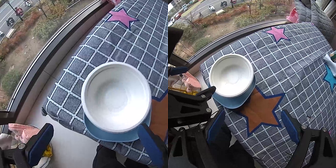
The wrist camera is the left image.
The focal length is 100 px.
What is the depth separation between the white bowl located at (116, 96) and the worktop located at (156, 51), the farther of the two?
approx. 41 millimetres
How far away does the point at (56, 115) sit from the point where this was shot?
approx. 237 millimetres
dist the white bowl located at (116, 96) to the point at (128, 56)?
approx. 121 millimetres
